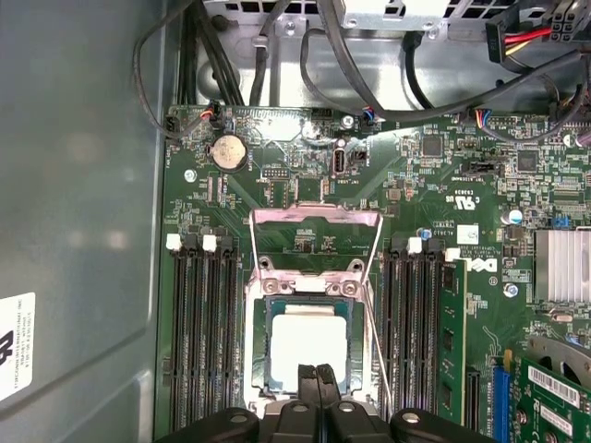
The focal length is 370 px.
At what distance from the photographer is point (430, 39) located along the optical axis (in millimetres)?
237

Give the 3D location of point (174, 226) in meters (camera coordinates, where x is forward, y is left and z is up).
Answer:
(0.221, 0.073, -0.001)

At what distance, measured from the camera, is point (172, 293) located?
0.716 feet

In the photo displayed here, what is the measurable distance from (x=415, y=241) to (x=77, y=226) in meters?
0.163

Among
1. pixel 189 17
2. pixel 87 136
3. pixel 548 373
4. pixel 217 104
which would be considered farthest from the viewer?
pixel 189 17

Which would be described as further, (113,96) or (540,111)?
(540,111)

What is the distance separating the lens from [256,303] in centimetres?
21.8

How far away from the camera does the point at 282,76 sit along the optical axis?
0.783 feet

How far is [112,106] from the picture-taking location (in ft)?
0.542

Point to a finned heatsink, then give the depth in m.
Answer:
(561, 266), 0.206 m

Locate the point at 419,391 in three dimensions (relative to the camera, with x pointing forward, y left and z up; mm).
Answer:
(214, -73, -98)

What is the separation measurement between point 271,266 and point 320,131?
8.7 cm

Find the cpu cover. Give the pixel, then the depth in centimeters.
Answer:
[313, 210], 22.0 centimeters

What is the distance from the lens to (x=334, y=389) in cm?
13.1

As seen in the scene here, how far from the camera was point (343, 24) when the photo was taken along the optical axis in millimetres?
151

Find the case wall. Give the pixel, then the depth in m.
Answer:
[84, 232], 0.146 m

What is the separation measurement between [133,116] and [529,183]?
0.230 m

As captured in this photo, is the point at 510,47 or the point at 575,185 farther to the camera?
the point at 575,185

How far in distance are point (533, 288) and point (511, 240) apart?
1.25 inches

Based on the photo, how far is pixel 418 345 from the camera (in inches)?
8.44
